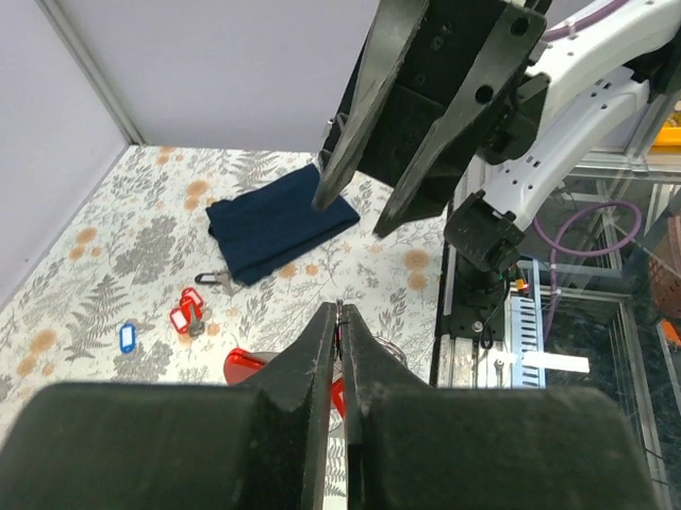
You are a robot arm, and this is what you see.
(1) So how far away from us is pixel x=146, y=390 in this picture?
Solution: 3 centimetres.
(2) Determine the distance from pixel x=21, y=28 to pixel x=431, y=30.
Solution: 83 centimetres.
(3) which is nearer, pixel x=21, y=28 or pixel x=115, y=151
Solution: Pixel x=21, y=28.
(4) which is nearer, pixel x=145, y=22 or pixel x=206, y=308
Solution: Pixel x=206, y=308.
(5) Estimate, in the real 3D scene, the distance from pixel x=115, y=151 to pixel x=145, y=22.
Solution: 30 centimetres.
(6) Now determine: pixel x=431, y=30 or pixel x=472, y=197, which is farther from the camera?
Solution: Pixel x=472, y=197.
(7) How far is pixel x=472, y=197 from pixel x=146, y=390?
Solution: 50 centimetres.
